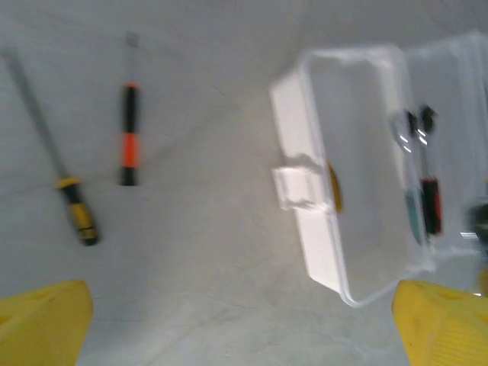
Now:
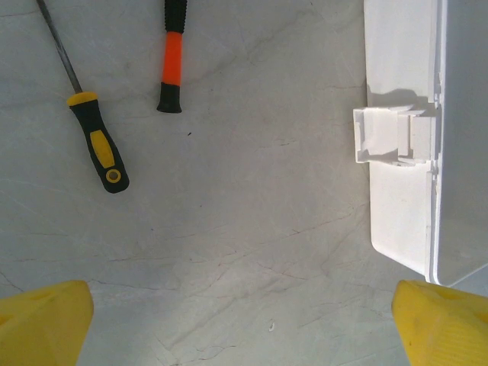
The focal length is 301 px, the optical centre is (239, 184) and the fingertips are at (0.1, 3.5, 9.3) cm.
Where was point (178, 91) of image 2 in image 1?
[133, 170]
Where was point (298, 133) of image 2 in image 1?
[232, 191]
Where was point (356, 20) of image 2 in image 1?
[266, 106]
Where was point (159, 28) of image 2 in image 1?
[119, 131]
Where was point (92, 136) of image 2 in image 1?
[74, 207]
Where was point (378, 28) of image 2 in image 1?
[280, 111]
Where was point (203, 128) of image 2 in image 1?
[156, 194]
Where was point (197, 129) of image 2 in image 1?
[151, 195]
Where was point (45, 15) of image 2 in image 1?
[41, 134]
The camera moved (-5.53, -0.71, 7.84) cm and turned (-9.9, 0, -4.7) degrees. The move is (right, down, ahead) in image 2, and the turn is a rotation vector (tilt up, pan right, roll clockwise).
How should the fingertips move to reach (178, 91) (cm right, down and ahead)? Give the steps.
Match in image 1: (133, 170)
Lens distortion: small
Corrected for the turn = (133, 170) rotated by (9.9, 0, 4.7) degrees = (134, 108)
Parallax in x = 134 - 178 = -44 px
Pixels from centre = 134 - 239 = -105 px
Depth = (focal length * move right - pixels from centre * move ahead) / parallax = (301 * (-5.53) - (-105) * 7.84) / (-44) = (-1664.53 - (-823.2)) / (-44) = -841.33 / (-44) = 19.1 cm
Right of the camera = (x - centre x) * depth / focal length = (178 - 239) * 19.1 / 301 = -3.9 cm
Down from the camera = (y - centre y) * depth / focal length = (91 - 184) * 19.1 / 301 = -5.9 cm
From the fingertips = (right, down, depth) - fingertips = (-3.9, -5.9, 19.1) - (0.1, 3.5, 9.3) = (-4.0, -9.4, 9.8) cm
Is that point where the fingertips would close? no
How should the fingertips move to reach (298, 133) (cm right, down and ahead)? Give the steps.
Match in image 1: (232, 191)
Lens distortion: small
Corrected for the turn = (232, 191) rotated by (9.9, 0, 4.7) degrees = (234, 138)
Parallax in x = 234 - 298 = -64 px
Pixels from centre = 234 - 239 = -5 px
Depth = (focal length * move right - pixels from centre * move ahead) / parallax = (301 * (-5.53) - (-5) * 7.84) / (-64) = (-1664.53 - (-39.2)) / (-64) = -1625.33 / (-64) = 25.4 cm
Right of the camera = (x - centre x) * depth / focal length = (298 - 239) * 25.4 / 301 = 5.0 cm
Down from the camera = (y - centre y) * depth / focal length = (133 - 184) * 25.4 / 301 = -4.3 cm
From the fingertips = (right, down, depth) - fingertips = (5.0, -4.3, 25.4) - (0.1, 3.5, 9.3) = (4.9, -7.8, 16.1) cm
Is that point where the fingertips would close? no
